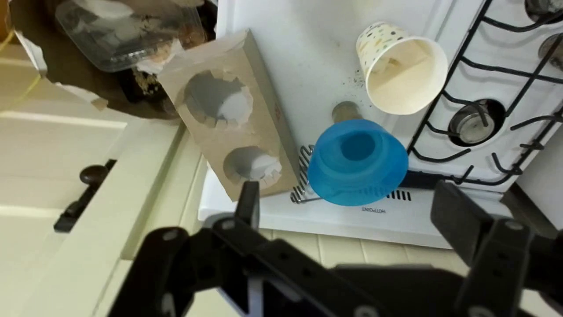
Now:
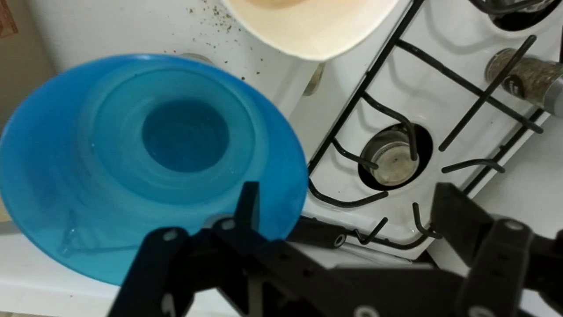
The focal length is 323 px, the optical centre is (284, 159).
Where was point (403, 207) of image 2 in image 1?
[487, 156]
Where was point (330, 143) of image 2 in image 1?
[425, 124]
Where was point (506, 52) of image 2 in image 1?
[552, 38]
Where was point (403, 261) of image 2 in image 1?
[495, 194]
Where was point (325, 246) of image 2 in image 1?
[428, 188]
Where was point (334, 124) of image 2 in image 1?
[426, 112]
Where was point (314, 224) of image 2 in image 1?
[420, 175]
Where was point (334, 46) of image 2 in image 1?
[418, 106]
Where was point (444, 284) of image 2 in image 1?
on the gripper
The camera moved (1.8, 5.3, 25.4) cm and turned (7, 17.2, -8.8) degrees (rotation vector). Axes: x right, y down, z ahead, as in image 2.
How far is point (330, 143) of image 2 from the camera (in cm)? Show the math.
Match in image 1: (425, 124)
Lens distortion: small
With the camera's turn undone = (425, 124) rotated by (-7, -17.2, 8.8) degrees = (321, 178)
Shift in y = 178 - 143 = 35 px
Pixels from centre = 178 - 159 = 19 px
Depth = (focal length * move down - pixels from centre * move ahead) / shift = (323 * 5.3 - 19 * 25.4) / 35 = (1711.9 - 482.6) / 35 = 1229.3 / 35 = 35.1 cm
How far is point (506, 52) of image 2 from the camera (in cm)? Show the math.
Match in image 1: (552, 38)
Lens distortion: small
With the camera's turn undone = (552, 38) rotated by (-7, -17.2, 8.8) degrees = (422, 125)
Shift in x = 422 - 506 = -84 px
Pixels from centre = 422 - 284 = 138 px
Depth = (focal length * move right - pixels from centre * move ahead) / shift = (323 * 1.8 - 138 * 25.4) / (-84) = (581.4 - 3505.2) / (-84) = -2923.8 / (-84) = 34.8 cm
